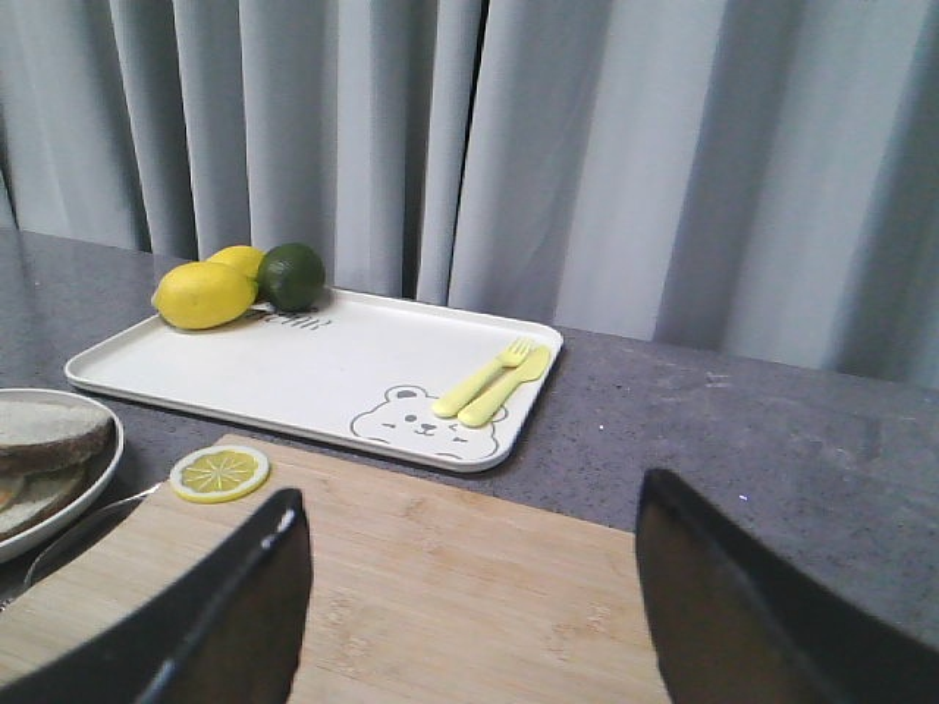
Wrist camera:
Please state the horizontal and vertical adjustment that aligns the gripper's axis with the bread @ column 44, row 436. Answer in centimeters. 25.9 cm to the left and 14.0 cm down
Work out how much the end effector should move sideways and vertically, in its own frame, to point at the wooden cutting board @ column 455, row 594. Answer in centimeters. 1.0 cm to the left and 18.8 cm down
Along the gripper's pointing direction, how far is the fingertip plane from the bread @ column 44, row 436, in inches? 11.4 in
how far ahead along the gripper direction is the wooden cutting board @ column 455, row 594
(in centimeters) 20.8 cm
